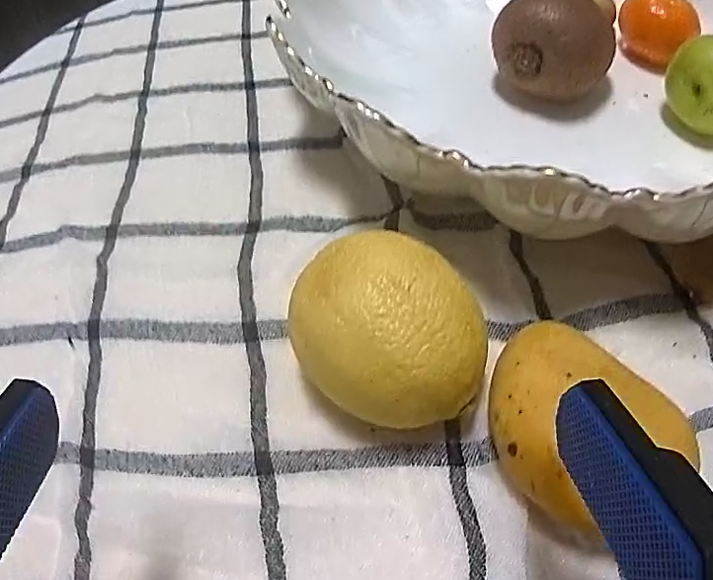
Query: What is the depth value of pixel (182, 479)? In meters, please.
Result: I'd estimate 0.18 meters.
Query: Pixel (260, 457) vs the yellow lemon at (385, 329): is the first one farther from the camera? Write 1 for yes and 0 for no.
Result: 1
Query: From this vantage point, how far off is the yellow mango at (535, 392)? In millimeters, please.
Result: I'd estimate 164 millimeters.
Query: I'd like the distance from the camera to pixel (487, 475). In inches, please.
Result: 7 inches or so.
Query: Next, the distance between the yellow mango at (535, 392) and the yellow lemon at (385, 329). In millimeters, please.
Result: They're about 47 millimeters apart.
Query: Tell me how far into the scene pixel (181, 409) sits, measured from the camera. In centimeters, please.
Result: Depth: 20 centimeters.
